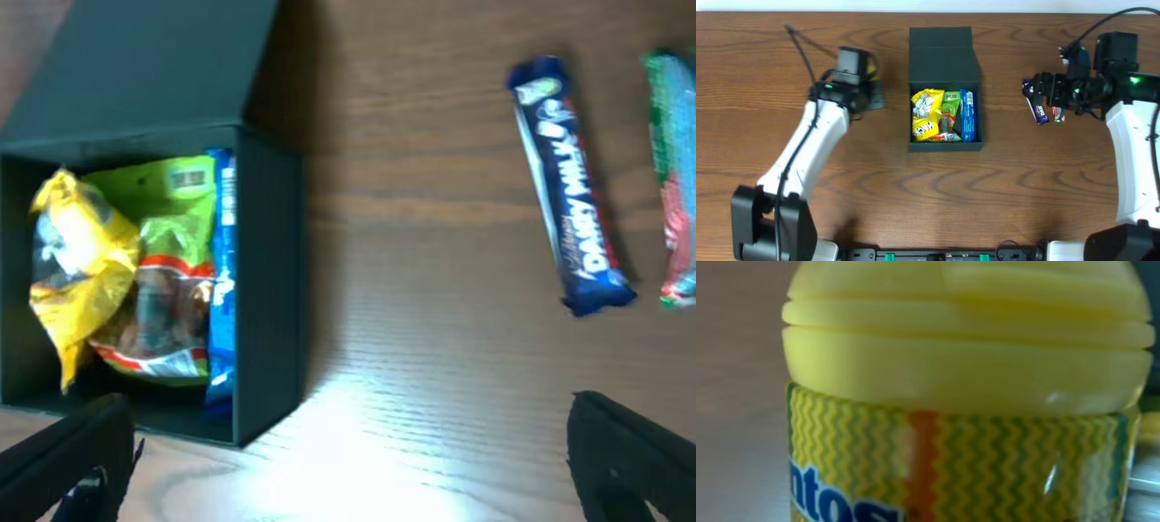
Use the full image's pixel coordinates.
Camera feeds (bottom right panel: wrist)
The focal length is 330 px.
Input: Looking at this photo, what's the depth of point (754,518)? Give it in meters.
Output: approx. 0.212m
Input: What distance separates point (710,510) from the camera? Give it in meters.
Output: approx. 0.210m
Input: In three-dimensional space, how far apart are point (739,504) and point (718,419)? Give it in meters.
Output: approx. 0.056m
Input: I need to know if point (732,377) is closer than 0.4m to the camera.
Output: yes
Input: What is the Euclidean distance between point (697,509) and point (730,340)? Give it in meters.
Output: approx. 0.109m
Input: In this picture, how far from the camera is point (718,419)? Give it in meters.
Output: approx. 0.215m
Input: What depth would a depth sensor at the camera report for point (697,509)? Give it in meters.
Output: approx. 0.210m
